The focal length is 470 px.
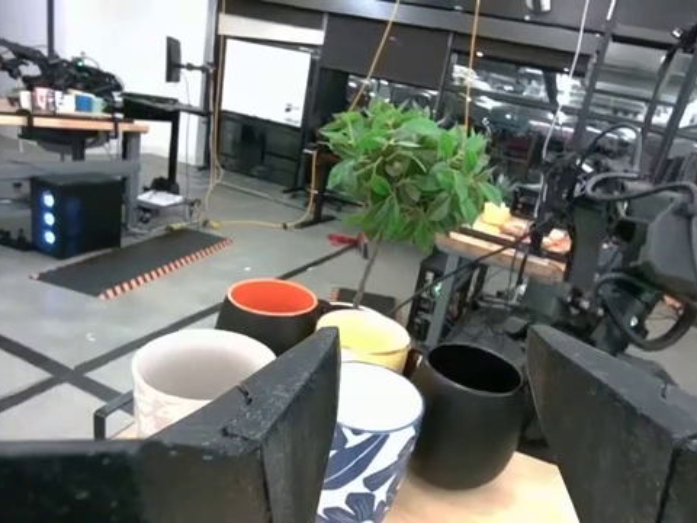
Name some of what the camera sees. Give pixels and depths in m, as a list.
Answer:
- mugs [360,423]: 0.301 m

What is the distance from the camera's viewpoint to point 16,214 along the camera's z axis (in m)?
3.665

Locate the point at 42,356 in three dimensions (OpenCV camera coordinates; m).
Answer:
(-1.419, 0.445, 2.310)

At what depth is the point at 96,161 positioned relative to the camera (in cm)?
378.7

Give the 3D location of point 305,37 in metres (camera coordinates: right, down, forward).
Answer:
(-0.413, -2.211, 4.691)

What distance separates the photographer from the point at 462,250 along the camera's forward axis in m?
2.321

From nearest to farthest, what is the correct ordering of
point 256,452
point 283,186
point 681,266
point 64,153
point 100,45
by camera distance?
point 256,452, point 681,266, point 64,153, point 100,45, point 283,186

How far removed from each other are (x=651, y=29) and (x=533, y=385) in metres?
4.922

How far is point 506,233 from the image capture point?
261.4 centimetres

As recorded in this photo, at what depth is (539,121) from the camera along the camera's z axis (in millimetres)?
4195

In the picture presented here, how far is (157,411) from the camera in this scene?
0.332 meters

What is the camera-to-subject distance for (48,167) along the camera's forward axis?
346.3cm

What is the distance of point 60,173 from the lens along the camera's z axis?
3421 millimetres

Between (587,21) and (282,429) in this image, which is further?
(587,21)

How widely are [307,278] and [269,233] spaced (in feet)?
3.742

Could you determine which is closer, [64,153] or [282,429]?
[282,429]

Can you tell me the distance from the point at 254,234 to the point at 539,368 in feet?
15.196

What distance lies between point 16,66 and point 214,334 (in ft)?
11.959
